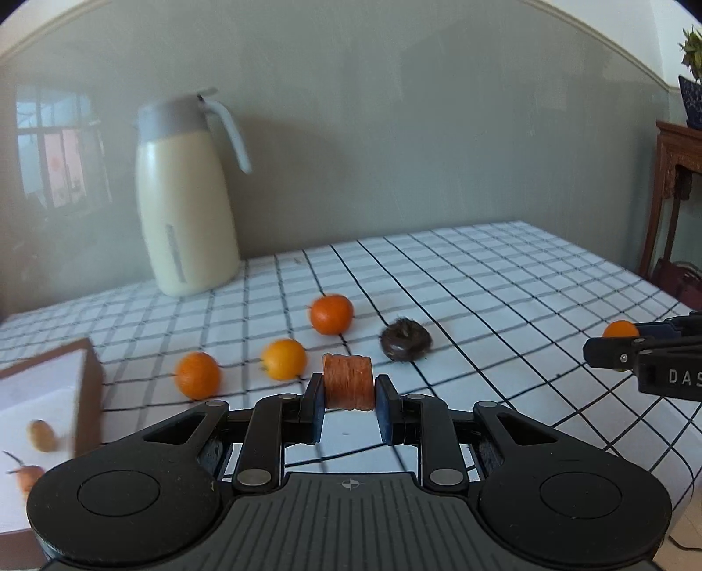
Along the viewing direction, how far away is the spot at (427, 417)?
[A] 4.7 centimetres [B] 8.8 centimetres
B
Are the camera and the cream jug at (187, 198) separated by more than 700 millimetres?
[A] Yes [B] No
B
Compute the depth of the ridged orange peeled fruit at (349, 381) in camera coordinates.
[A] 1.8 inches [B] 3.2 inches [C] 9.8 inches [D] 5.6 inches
D
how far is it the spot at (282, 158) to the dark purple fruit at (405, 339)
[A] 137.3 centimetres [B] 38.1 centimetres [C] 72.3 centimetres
B
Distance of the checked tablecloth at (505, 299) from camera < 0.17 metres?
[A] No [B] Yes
A
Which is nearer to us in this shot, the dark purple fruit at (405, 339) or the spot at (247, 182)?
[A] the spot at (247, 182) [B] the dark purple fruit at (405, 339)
B
